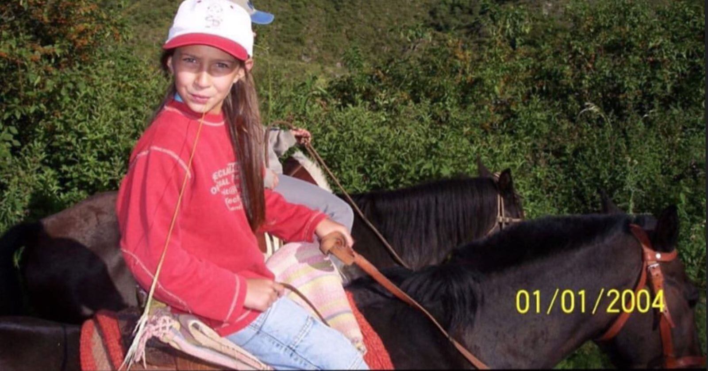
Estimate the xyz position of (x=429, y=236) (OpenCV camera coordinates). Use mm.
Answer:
(499, 340, 5316)

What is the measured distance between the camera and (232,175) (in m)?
2.58

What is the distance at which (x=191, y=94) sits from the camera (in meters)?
2.51

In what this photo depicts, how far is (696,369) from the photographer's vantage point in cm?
273

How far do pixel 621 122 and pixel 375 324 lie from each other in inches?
243

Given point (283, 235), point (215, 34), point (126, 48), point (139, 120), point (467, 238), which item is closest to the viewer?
point (215, 34)

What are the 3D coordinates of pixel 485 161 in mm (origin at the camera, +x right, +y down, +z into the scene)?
(1215, -219, 7398)

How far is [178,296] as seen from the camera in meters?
2.30

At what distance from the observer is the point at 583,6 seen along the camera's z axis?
9.55 metres

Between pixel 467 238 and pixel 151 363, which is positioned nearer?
pixel 151 363

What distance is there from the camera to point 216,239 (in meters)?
2.46

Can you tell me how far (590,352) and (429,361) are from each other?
1119 mm

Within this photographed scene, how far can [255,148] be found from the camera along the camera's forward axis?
269 cm

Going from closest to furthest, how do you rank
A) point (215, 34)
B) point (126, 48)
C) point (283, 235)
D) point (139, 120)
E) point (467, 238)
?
point (215, 34)
point (283, 235)
point (467, 238)
point (139, 120)
point (126, 48)

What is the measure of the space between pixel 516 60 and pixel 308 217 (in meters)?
6.77

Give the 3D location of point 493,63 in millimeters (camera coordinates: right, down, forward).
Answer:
(1562, -1364, 8969)

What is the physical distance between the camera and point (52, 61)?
7.94 metres

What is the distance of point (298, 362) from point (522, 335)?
82 cm

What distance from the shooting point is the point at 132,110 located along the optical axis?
23.9 ft

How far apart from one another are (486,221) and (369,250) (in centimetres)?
84

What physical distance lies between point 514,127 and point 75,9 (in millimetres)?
4796

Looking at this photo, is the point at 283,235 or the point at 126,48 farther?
the point at 126,48

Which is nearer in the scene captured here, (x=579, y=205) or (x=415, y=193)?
(x=415, y=193)
